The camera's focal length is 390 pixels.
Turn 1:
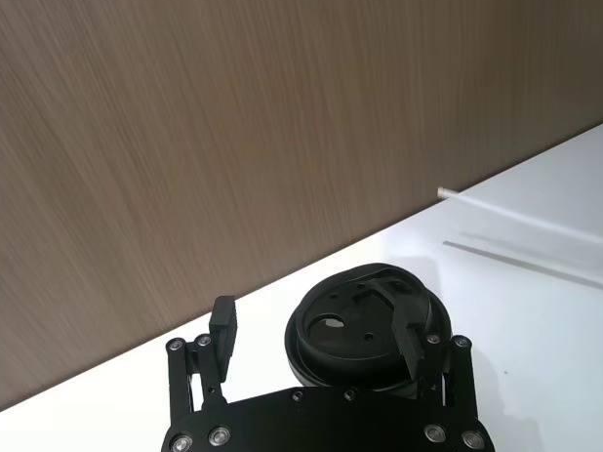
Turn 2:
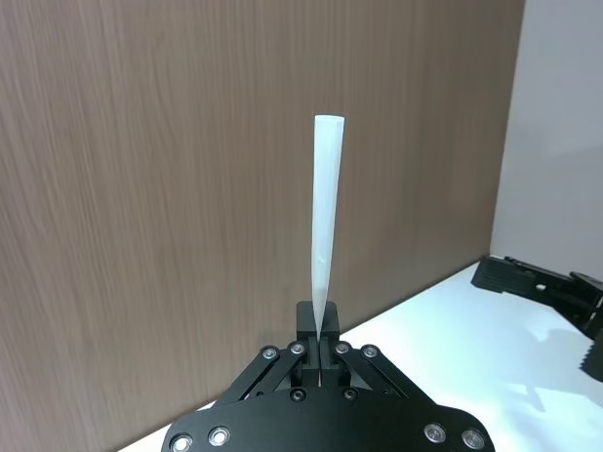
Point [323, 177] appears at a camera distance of 5.6 inches.
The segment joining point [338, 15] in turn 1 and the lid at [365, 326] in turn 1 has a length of 11.8 inches.
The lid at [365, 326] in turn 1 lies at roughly 7.7 inches from the camera.
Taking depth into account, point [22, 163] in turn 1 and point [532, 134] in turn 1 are 23.8 inches apart.
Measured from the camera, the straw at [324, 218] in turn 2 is 5.7 inches away.
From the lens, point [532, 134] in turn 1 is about 21.4 inches away.
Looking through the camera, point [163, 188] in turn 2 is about 13.8 inches away.
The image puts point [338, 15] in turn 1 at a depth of 14.2 inches.
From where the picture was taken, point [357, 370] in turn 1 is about 7.2 inches away.
